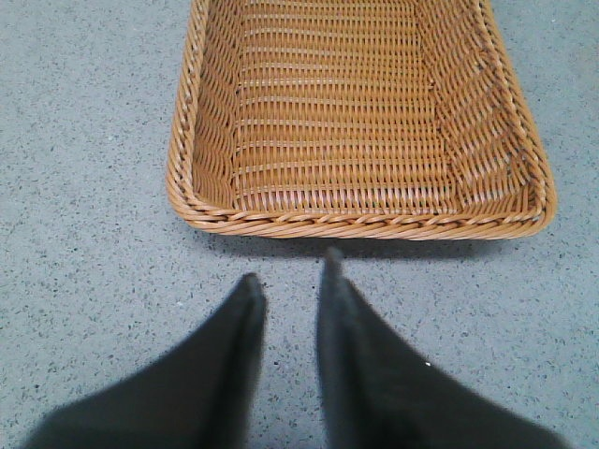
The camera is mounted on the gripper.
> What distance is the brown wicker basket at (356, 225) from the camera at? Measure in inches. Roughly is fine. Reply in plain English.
The depth at the brown wicker basket at (356, 225) is 10 inches.
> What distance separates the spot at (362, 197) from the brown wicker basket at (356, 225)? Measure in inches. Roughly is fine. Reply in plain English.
The distance of the spot at (362, 197) from the brown wicker basket at (356, 225) is about 3 inches.
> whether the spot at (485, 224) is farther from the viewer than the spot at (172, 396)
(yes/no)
Yes.
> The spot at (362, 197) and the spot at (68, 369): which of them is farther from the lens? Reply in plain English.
In terms of distance to the camera, between the spot at (362, 197) and the spot at (68, 369) the larger belongs to the spot at (362, 197).
